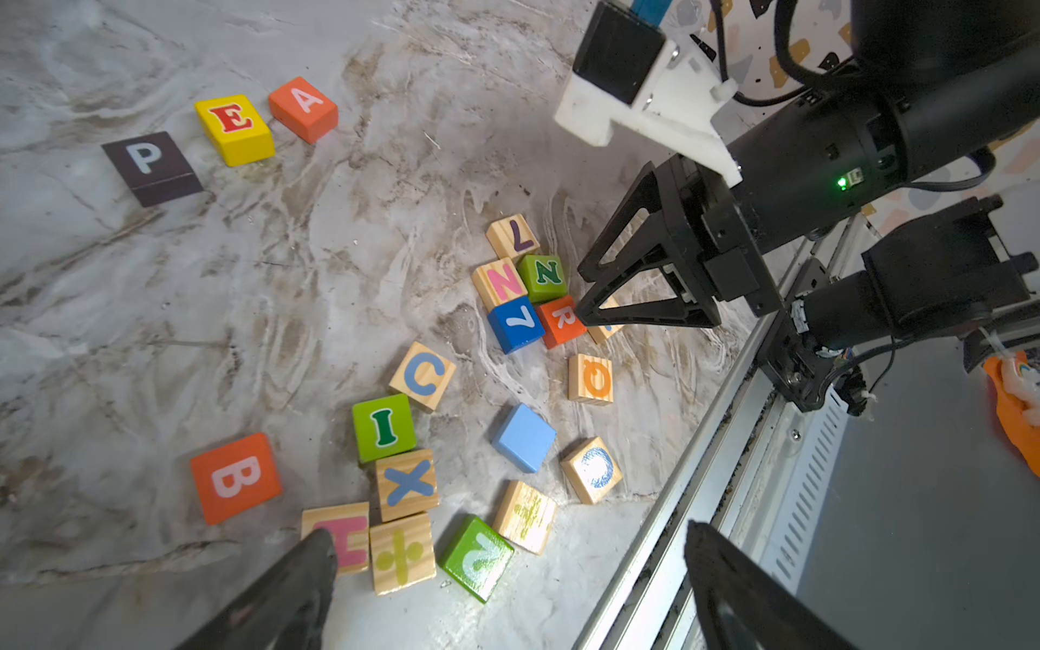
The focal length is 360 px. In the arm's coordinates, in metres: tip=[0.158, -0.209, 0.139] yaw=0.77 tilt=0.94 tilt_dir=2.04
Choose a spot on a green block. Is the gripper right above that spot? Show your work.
Green block: at (478, 553)
Going straight down, the gripper lands at: (430, 527)
Gap right in the picture ≈ 0.026 m
Gap up in the picture ≈ -0.012 m
Picture right, in the arm's axes = (cos(yaw), sin(yaw)) = (cos(0.77), sin(0.77)) = (0.718, 0.696)
Picture up, in the arm's axes = (-sin(yaw), cos(yaw)) = (-0.696, 0.718)
Move = gap right × picture right + gap up × picture up = 0.026 × (0.718, 0.696) + (-0.012) × (-0.696, 0.718) = (0.027, 0.009) m
Goal = tip + move = (0.158, -0.209) + (0.027, 0.009) = (0.185, -0.200) m
Distance to move = √(0.027² + 0.009²) = 0.028 m
Lined up (within 0.02 m)? 0.028 ≥ 0.02, so no
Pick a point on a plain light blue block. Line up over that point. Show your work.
Plain light blue block: at (525, 439)
Going straight down, the gripper lands at: (430, 527)
Gap right in the picture ≈ 0.054 m
Gap up in the picture ≈ 0.046 m
Picture right, in the arm's axes = (cos(yaw), sin(yaw)) = (cos(0.77), sin(0.77)) = (0.718, 0.696)
Picture up, in the arm's axes = (-sin(yaw), cos(yaw)) = (-0.696, 0.718)
Move = gap right × picture right + gap up × picture up = 0.054 × (0.718, 0.696) + 0.046 × (-0.696, 0.718) = (0.007, 0.071) m
Goal = tip + move = (0.158, -0.209) + (0.007, 0.071) = (0.165, -0.138) m
Distance to move = √(0.007² + 0.071²) = 0.071 m
Lined up to begin with (within 0.02 m)? 0.071 ≥ 0.02, so no
